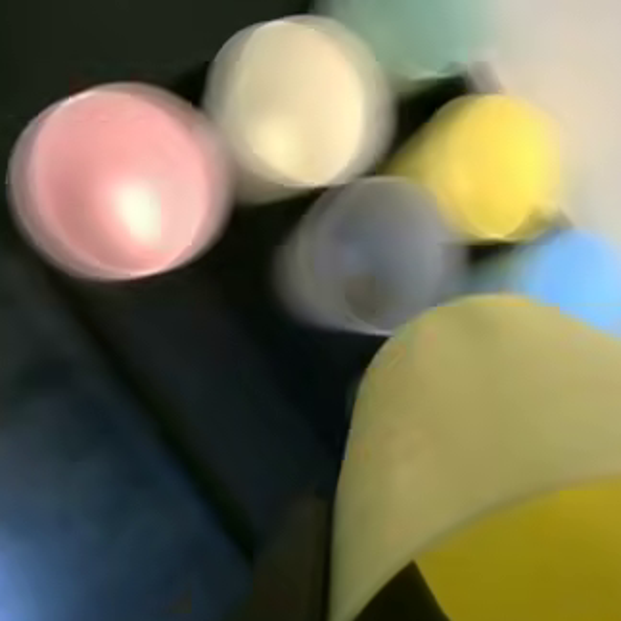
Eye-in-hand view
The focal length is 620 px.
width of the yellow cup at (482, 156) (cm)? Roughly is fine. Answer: 8 cm.
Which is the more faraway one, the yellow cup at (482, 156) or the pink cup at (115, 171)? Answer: The yellow cup.
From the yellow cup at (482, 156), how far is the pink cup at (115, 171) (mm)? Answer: 190 mm.
